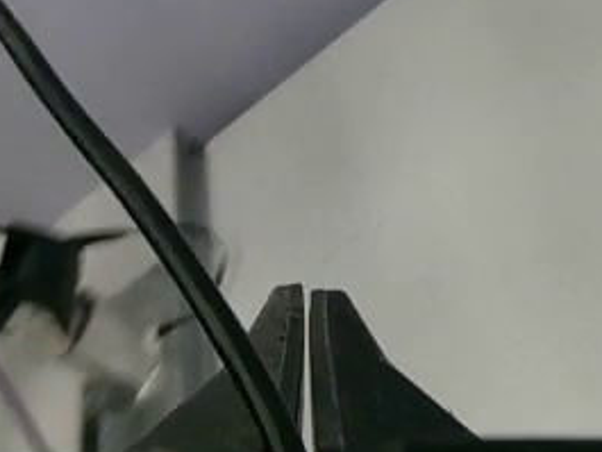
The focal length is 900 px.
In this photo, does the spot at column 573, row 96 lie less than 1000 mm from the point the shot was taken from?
yep
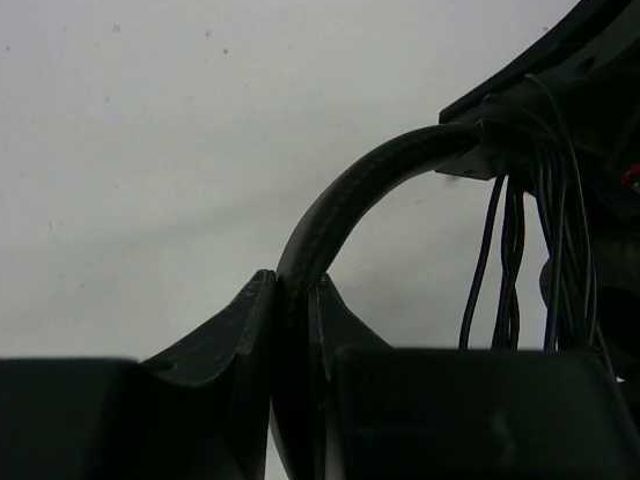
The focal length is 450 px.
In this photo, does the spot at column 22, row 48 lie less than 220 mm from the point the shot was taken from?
nope
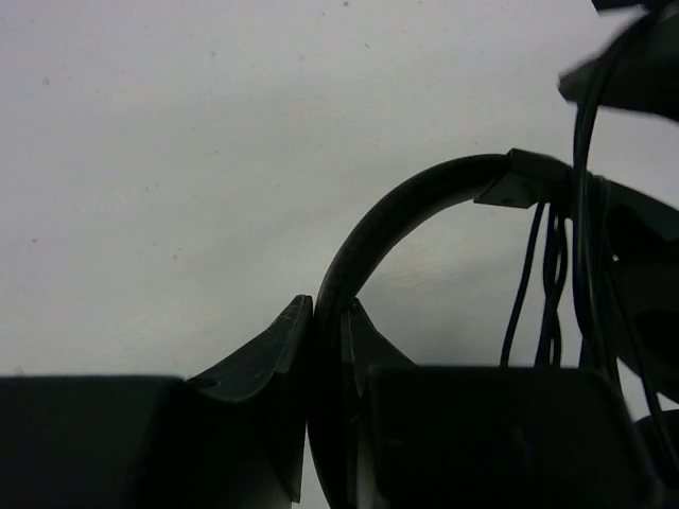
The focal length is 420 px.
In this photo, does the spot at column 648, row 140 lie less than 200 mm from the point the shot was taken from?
nope
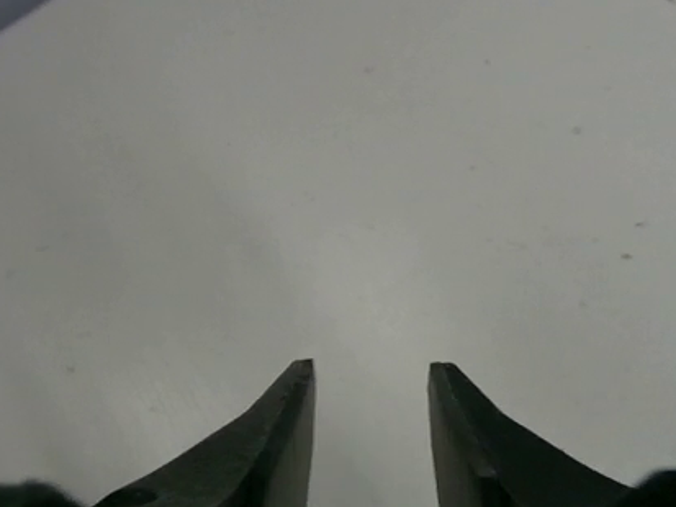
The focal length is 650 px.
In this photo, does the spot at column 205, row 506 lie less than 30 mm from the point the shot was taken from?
nope
